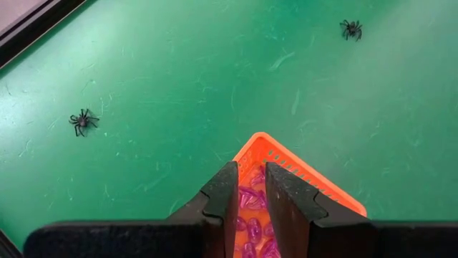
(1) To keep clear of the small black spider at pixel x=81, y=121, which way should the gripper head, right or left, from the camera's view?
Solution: right
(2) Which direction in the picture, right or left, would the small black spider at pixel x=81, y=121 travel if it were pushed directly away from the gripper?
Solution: left
